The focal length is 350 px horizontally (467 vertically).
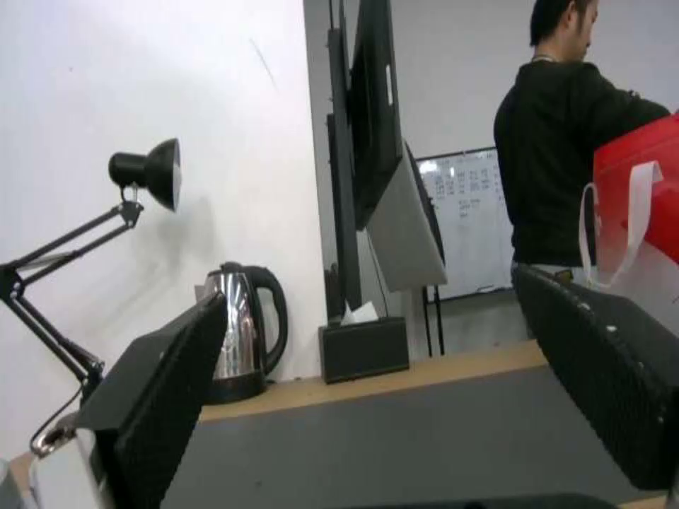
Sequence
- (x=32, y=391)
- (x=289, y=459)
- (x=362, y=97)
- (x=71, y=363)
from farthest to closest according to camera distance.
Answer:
(x=362, y=97) → (x=32, y=391) → (x=71, y=363) → (x=289, y=459)

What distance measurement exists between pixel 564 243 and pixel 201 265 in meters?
1.161

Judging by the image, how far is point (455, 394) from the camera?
0.567 metres

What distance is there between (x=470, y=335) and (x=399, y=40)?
7.088 ft

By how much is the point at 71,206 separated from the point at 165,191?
364mm

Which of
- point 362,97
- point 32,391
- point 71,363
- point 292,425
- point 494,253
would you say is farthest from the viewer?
point 494,253

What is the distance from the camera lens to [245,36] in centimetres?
92.1

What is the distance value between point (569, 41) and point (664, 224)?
3.427ft

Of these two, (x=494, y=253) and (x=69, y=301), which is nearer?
(x=69, y=301)

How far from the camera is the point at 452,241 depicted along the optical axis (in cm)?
290.6

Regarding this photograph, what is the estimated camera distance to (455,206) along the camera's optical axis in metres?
2.894

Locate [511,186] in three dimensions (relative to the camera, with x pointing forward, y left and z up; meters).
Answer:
(1.326, -0.672, 0.215)

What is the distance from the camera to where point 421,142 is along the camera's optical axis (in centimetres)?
312.2

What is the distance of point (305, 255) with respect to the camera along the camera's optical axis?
90.1cm

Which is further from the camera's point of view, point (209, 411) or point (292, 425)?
point (209, 411)

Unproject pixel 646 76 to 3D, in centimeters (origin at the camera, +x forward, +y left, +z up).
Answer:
(314.3, -284.5, 127.6)

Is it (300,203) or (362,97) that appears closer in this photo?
(300,203)

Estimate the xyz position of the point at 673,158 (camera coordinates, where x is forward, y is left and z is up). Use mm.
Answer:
(439, -432, 99)

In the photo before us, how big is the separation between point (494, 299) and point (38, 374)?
314.3cm

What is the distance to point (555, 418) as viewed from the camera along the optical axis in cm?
41.4

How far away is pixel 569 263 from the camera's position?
1162mm

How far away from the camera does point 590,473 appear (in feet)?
0.973

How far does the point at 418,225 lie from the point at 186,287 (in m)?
1.307
